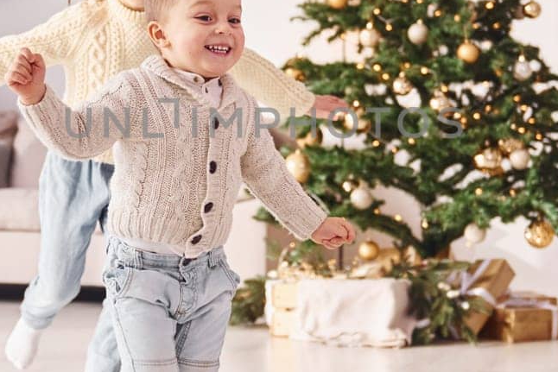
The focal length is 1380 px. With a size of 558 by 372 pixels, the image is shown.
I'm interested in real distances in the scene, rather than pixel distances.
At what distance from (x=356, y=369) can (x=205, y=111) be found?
1682 millimetres

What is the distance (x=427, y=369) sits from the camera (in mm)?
3844

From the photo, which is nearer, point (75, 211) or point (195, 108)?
point (195, 108)

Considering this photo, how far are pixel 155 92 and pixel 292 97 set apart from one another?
32.0 inches

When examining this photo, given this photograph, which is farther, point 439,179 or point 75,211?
point 439,179

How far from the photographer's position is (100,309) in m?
5.26

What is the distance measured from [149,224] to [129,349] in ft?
0.67

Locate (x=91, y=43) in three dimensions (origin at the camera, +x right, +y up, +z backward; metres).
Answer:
(-0.40, 0.30, -2.92)

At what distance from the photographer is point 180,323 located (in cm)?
232

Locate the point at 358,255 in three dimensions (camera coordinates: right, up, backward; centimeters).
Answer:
(27, -23, -467)

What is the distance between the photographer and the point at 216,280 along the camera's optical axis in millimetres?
2353

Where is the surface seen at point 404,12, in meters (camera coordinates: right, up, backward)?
(0.40, 0.56, -4.39)

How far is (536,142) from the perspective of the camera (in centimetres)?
434

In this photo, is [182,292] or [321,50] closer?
[182,292]

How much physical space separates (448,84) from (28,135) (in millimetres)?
2044

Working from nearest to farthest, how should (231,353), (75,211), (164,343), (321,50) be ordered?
(164,343) → (75,211) → (231,353) → (321,50)

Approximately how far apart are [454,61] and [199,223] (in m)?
2.18

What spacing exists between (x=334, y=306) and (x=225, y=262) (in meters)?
1.97

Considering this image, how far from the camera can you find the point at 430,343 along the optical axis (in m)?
4.34

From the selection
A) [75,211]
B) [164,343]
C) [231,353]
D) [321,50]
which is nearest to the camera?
[164,343]

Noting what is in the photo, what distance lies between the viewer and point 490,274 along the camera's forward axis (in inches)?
181

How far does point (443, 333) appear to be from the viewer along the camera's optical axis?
4422mm

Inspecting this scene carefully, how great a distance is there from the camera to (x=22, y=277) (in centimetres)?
524
